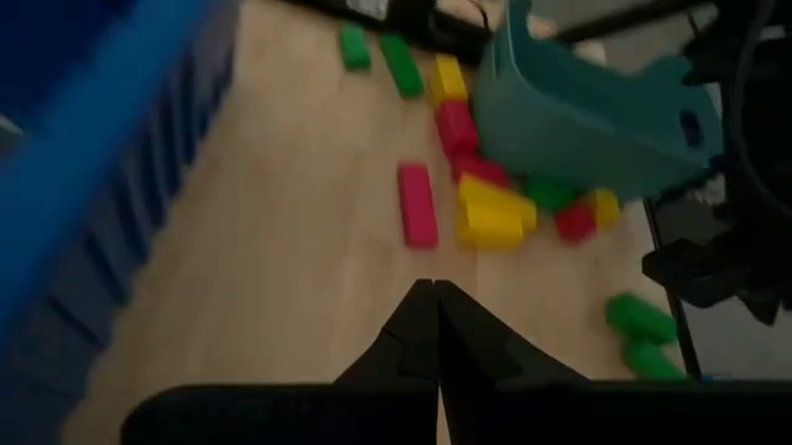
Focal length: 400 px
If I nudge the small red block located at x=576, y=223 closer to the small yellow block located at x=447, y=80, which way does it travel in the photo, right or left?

left

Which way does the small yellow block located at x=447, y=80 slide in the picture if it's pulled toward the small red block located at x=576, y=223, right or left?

right

